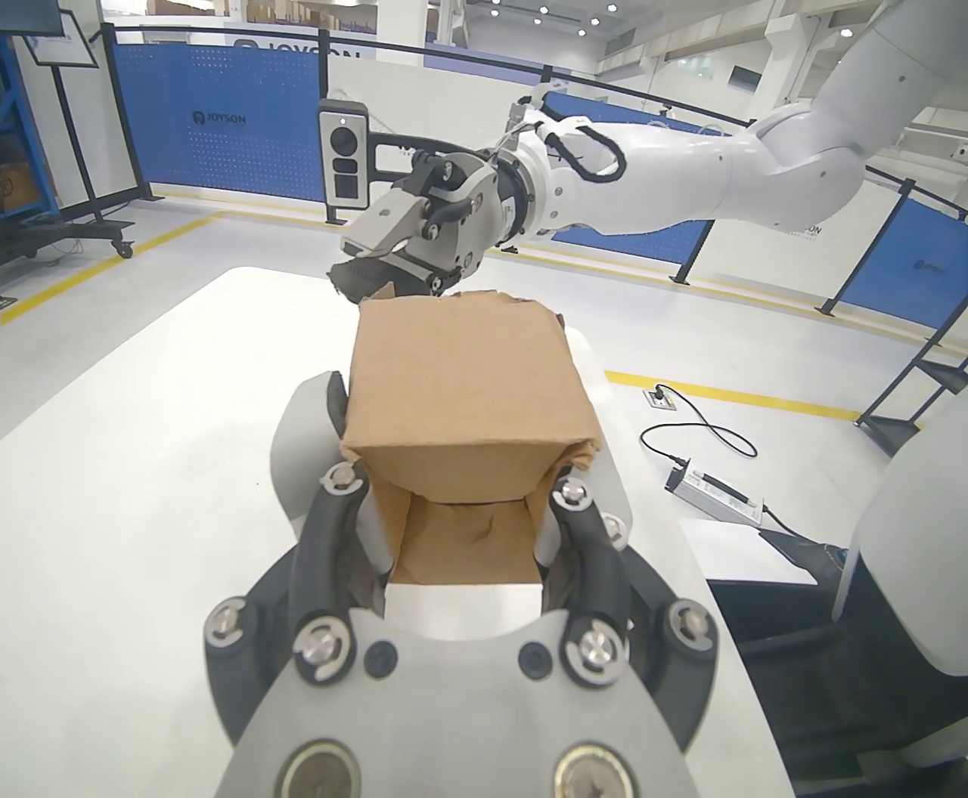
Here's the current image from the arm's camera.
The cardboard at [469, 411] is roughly 6.9 cm across.
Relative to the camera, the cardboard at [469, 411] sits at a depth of 10.3 cm.
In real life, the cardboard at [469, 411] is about 10.5 cm long.
